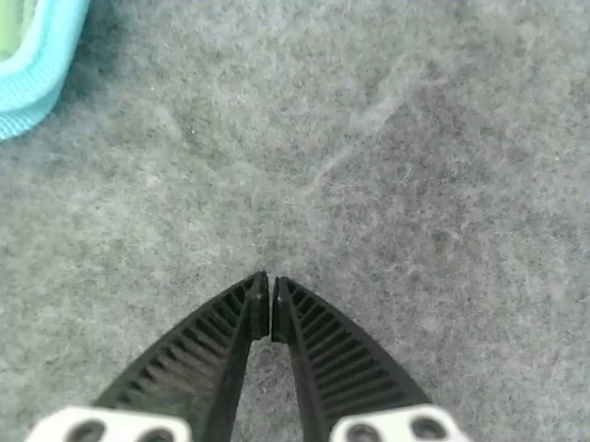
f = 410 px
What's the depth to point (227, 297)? It's about 5 inches away.
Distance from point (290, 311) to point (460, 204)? My estimate is 3 inches.
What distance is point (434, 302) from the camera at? Approximately 6 inches.
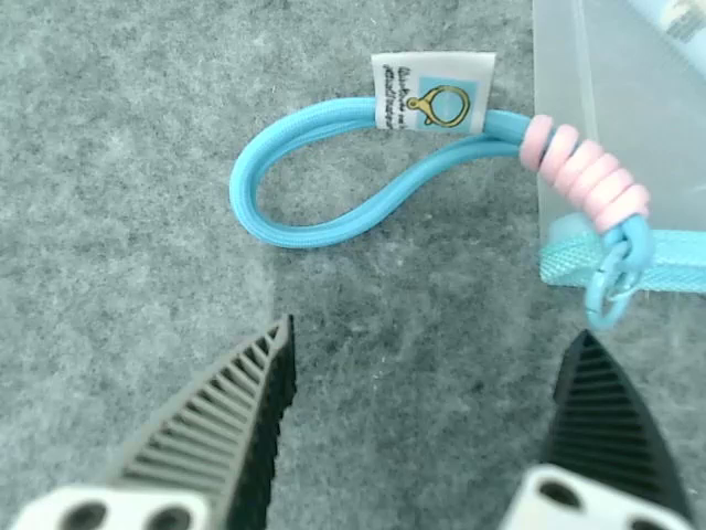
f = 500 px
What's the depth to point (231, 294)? It's about 6 inches away.
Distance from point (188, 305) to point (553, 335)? My estimate is 4 inches.
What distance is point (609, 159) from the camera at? Approximately 5 inches.
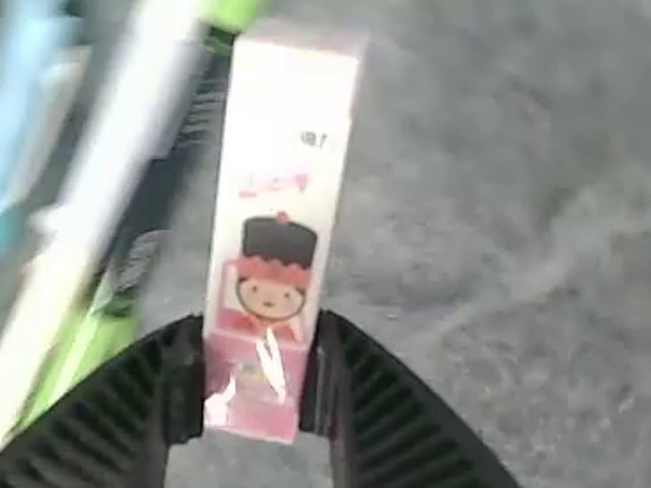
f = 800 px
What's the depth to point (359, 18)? It's about 7 inches away.
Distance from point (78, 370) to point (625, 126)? My estimate is 6 inches.
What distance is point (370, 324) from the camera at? Approximately 8 inches.
